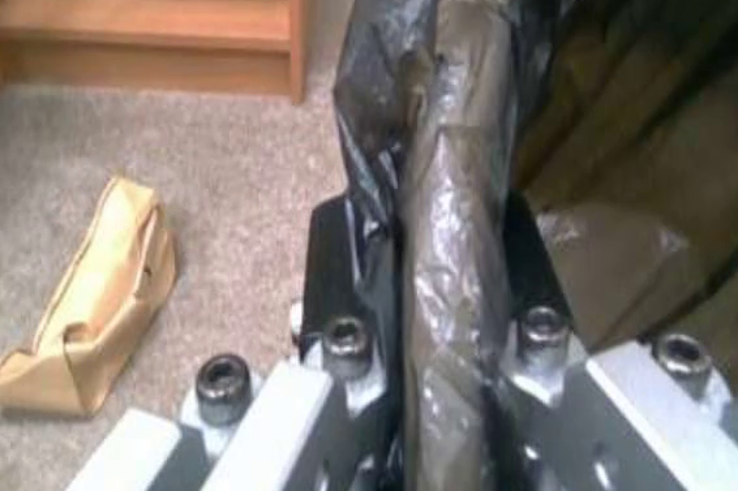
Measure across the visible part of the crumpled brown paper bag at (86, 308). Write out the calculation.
Real size ≈ 7.8 cm
Edges: (57, 289), (139, 344)
Size in pixels = √((139 - 57)² + (344 - 289)²) = 99 px
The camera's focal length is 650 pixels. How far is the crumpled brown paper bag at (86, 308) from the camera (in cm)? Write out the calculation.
Depth = focal length × real size / size in pixels = 650 × 7.8 / 99 = 51.2 cm
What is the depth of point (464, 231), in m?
0.11
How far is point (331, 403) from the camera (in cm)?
8.9
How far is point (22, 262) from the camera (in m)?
0.61
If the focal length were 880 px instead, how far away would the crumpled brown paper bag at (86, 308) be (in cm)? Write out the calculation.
Depth = focal length × real size / size in pixels = 880 × 7.8 / 99 = 69.3 cm
